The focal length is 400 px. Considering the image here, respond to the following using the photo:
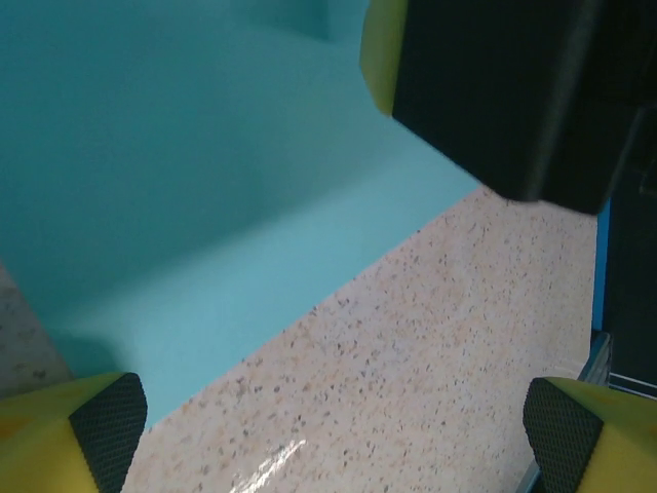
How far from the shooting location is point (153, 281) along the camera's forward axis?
98 millimetres

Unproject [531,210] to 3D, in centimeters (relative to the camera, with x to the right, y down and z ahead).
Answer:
(13.5, -2.4, 26.5)

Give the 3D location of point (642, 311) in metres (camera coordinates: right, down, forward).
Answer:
(0.373, 0.078, 0.470)

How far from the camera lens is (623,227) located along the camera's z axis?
1.479ft

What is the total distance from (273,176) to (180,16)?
4.6 cm

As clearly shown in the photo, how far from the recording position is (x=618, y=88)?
0.220ft

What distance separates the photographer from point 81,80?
0.270ft

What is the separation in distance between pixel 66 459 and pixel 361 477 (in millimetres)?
136

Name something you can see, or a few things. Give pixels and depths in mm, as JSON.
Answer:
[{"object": "speckled tabletop", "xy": [411, 349], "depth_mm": 185}]

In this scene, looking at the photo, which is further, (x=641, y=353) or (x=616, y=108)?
(x=641, y=353)

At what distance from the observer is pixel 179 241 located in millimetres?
102

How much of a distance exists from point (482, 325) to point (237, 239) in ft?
0.578

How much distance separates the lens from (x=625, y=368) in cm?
50.7

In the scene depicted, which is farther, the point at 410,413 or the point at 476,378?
the point at 476,378

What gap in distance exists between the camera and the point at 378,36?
94 mm

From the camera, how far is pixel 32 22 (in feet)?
0.248

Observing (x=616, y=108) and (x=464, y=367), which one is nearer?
(x=616, y=108)

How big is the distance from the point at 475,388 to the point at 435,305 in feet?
0.276
